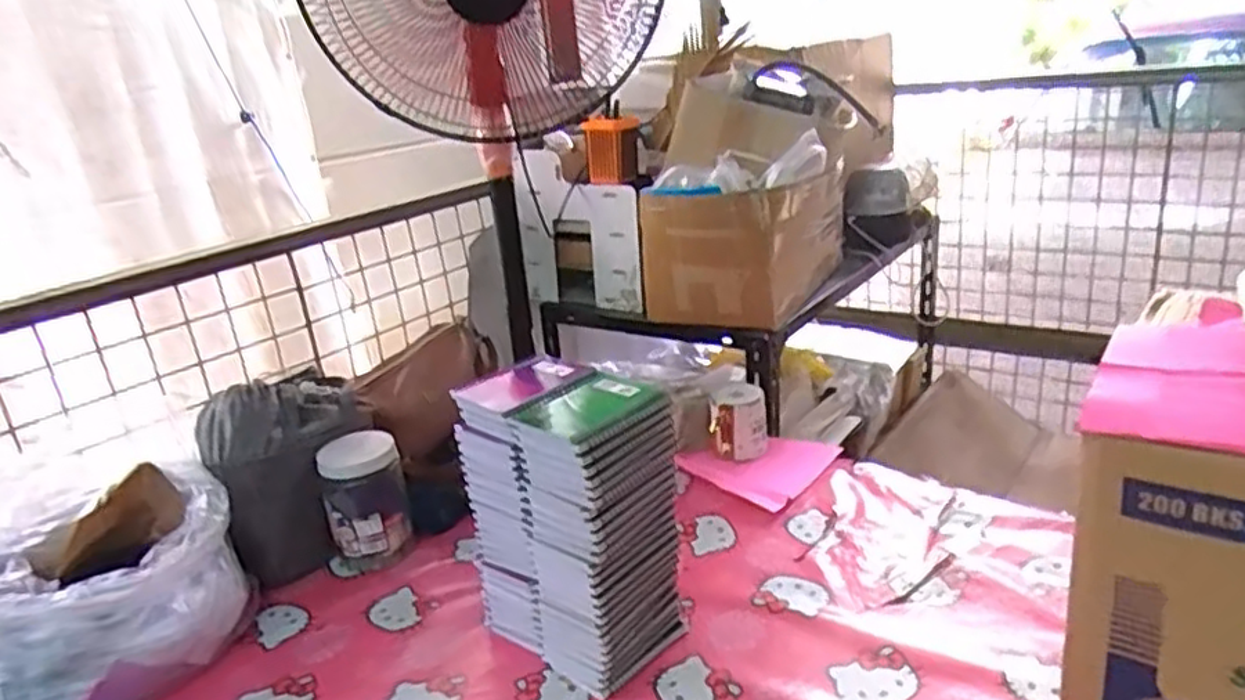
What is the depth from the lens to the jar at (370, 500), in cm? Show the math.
Edges: (353, 432), (380, 568)
True size across the line of sight: about 18.2 cm
Apparent size = sqrt((380 - 353)^2 + (568 - 432)^2) = 139 px
Focal length: about 820 px
Distance from the camera = focal length * true size / apparent size = 820 * 18.2 / 139 = 107.4 cm
